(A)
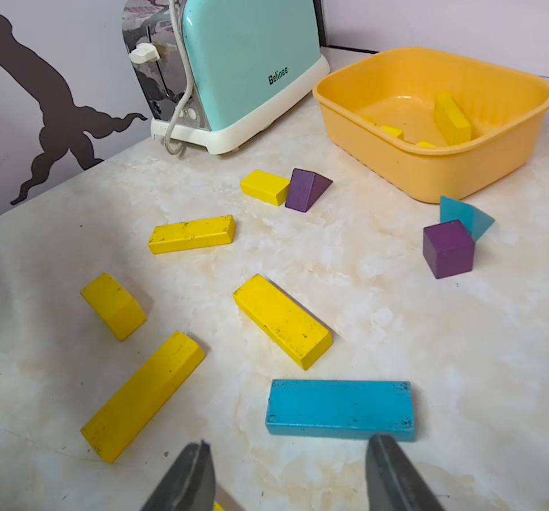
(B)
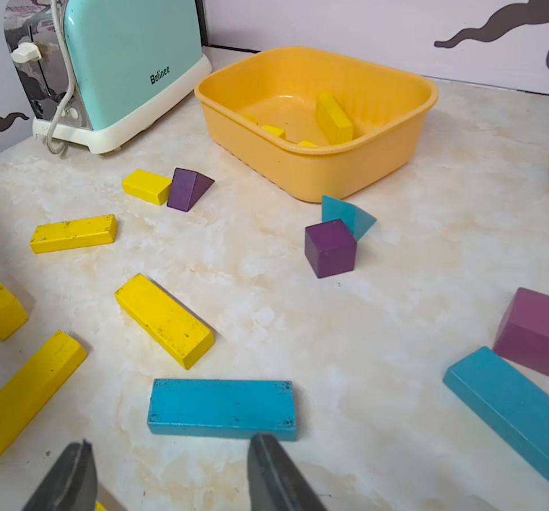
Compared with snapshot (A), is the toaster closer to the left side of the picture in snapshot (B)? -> yes
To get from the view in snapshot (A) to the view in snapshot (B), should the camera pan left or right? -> right
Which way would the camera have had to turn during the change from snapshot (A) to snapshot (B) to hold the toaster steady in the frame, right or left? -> left
